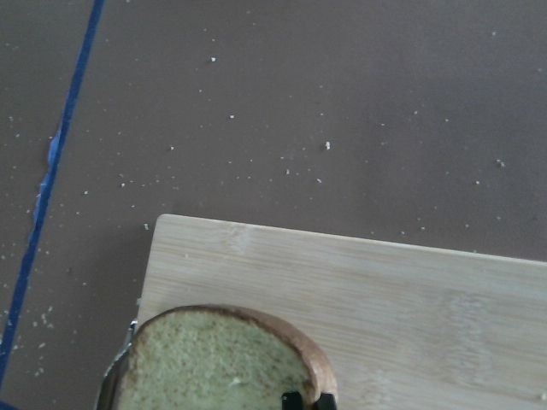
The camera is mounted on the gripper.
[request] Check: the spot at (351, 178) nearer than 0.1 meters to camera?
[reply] nope
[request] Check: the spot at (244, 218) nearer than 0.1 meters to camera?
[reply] nope
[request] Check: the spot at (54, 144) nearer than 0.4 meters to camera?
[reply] yep
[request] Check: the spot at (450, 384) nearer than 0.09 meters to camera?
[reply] nope
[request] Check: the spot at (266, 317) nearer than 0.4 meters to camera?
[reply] yep
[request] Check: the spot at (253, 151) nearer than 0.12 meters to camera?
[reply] nope
